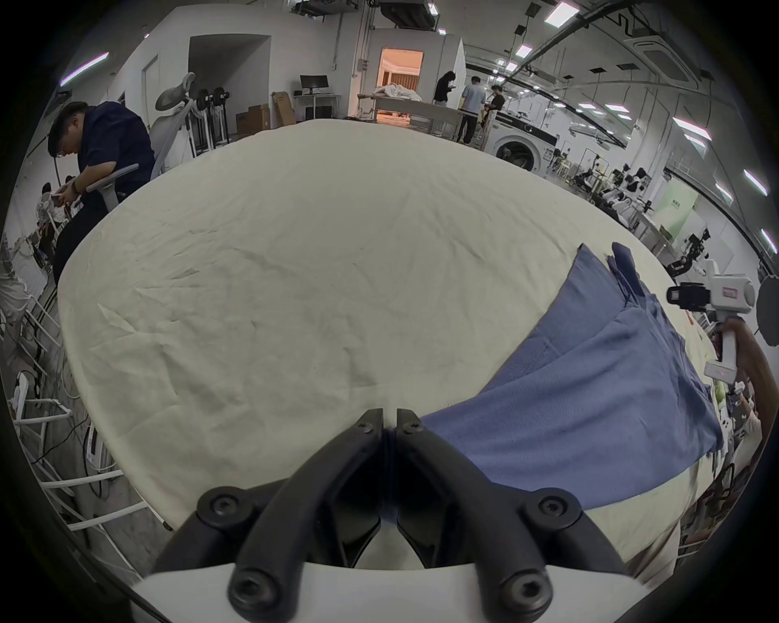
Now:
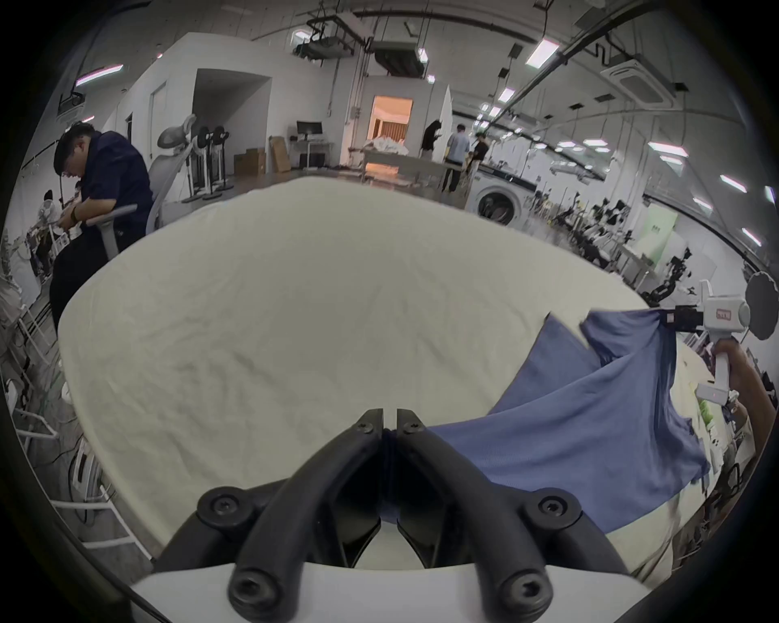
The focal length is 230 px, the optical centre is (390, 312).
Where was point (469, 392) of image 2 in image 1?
[508, 300]
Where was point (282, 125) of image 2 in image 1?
[285, 82]
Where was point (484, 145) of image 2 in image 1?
[501, 97]
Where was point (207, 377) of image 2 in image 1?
[203, 282]
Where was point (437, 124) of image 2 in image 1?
[450, 76]
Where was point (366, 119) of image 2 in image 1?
[375, 71]
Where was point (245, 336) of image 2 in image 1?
[250, 240]
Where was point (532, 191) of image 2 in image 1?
[551, 144]
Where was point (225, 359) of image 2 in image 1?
[225, 262]
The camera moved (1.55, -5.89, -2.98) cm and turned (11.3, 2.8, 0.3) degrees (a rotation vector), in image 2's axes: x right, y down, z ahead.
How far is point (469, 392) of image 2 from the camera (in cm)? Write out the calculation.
Match in image 1: (508, 300)
Lens distortion: too large to triangulate
Depth by eye: about 22.9 cm
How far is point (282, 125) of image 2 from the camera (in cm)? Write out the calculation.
Match in image 1: (285, 82)
Lens distortion: too large to triangulate
Depth by eye: about 378.5 cm
